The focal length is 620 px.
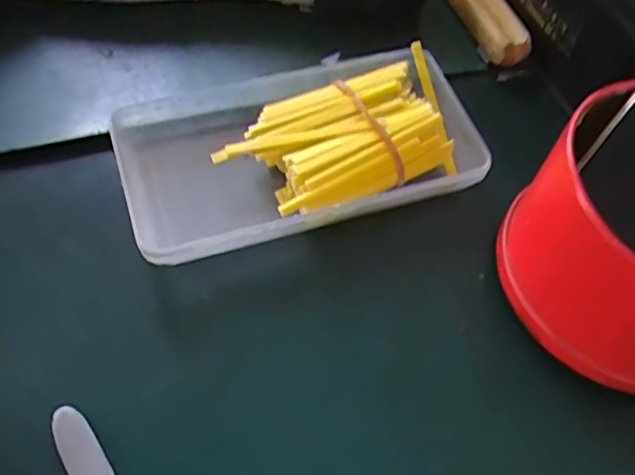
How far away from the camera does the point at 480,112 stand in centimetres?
29.5

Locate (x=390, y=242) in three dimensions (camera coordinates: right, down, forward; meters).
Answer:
(0.032, 0.002, 0.270)

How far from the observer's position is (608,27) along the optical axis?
0.278m

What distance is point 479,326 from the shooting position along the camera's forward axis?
0.842 feet

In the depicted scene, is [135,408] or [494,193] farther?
[494,193]

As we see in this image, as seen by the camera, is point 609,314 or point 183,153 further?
point 183,153

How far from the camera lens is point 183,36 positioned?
0.329 m

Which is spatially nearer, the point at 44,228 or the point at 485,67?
the point at 44,228

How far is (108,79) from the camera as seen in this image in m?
0.304

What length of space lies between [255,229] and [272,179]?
41 mm

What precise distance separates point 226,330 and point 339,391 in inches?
2.04

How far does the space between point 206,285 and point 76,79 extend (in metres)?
0.132

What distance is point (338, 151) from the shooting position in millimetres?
267

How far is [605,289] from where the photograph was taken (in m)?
0.213

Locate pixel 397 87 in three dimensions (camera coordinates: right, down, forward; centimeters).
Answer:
(3.7, -6.9, 28.7)

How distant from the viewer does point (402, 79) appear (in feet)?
0.955

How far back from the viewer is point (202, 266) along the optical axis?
258mm

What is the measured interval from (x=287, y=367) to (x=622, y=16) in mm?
211

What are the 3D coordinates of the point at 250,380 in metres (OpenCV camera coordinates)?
(-0.026, 0.057, 0.246)

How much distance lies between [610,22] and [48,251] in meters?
0.274

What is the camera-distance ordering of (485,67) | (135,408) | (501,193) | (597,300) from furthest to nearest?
(485,67), (501,193), (135,408), (597,300)

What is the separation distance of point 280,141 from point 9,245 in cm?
13.1

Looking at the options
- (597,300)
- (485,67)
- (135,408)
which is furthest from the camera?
(485,67)
